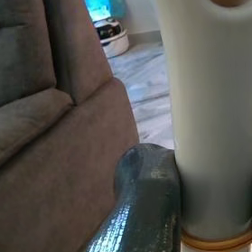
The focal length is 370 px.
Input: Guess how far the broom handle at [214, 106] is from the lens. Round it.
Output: In this image, the depth of the broom handle at [214, 106] is roughly 7cm.
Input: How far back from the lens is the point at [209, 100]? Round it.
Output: Looking through the camera, the point at [209, 100] is about 7cm away.
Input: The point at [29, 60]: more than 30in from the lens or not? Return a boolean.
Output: true
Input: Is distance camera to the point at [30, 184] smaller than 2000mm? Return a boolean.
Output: true
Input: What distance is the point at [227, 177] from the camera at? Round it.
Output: Along the camera's viewing axis, the point at [227, 177] is 8cm out.
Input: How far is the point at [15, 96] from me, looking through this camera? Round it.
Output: Along the camera's viewing axis, the point at [15, 96] is 101cm out.
